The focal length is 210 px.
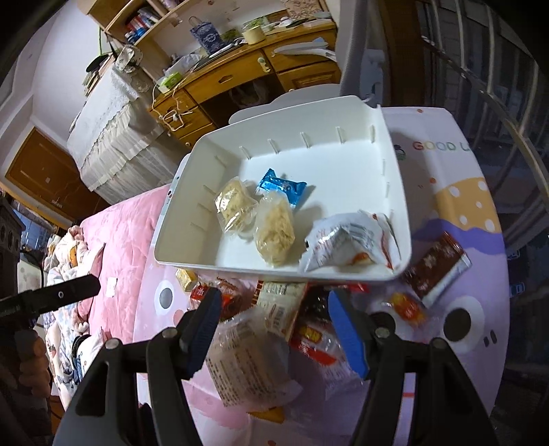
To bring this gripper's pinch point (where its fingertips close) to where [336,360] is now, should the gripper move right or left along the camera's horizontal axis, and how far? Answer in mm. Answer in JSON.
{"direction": "right", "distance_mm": 53}

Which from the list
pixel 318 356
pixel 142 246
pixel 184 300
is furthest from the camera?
pixel 142 246

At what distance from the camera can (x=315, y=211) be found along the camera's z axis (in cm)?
28.9

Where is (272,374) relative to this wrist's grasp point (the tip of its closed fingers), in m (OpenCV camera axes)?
(-0.004, 0.102, 0.049)

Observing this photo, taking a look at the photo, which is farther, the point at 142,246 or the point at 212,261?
the point at 142,246

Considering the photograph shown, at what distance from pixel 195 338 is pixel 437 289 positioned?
0.230 meters

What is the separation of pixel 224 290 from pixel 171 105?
1.243 meters

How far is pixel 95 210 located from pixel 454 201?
327.3 centimetres

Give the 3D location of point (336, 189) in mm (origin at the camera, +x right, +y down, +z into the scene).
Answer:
(89, -68, 289)

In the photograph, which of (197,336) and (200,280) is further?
(200,280)

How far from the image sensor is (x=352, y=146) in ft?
0.997

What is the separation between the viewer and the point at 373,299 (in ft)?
0.706

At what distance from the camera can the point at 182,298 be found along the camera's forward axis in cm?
33.6

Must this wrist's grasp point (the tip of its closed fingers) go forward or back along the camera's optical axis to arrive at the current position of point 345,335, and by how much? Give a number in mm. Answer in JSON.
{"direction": "back", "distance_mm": 45}

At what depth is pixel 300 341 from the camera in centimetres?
19.3

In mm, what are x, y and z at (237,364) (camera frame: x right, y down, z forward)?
(-39, 132, 186)

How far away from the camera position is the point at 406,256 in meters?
0.140

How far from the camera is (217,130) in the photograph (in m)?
0.333

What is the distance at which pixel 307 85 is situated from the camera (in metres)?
0.834

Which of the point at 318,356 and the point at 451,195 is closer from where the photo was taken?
the point at 318,356

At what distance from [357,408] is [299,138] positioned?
0.401m

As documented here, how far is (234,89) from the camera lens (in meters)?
1.220

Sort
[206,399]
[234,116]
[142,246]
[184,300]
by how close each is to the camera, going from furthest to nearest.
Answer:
[142,246], [234,116], [184,300], [206,399]

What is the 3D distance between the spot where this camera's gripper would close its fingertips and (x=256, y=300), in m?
0.151

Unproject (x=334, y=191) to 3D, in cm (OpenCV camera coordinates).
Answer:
(8.4, -6.4, 28.9)

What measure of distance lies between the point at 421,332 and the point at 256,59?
111.1 cm

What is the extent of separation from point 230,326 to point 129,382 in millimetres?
172
